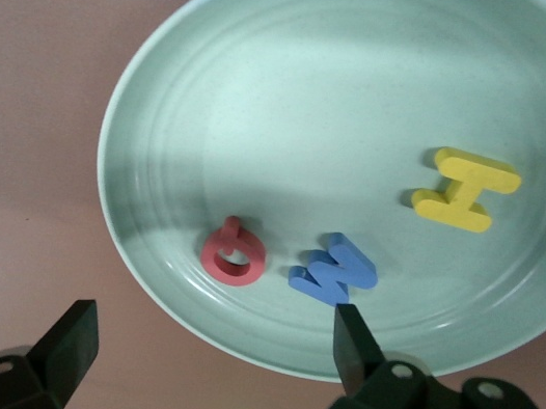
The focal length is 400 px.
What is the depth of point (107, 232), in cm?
22.2
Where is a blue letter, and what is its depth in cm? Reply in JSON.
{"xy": [334, 270], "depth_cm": 19.2}
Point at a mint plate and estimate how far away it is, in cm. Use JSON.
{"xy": [322, 74], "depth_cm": 15.5}
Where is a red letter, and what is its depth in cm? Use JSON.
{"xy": [236, 252], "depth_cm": 20.6}
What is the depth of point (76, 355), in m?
0.131
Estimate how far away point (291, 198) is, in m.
0.185
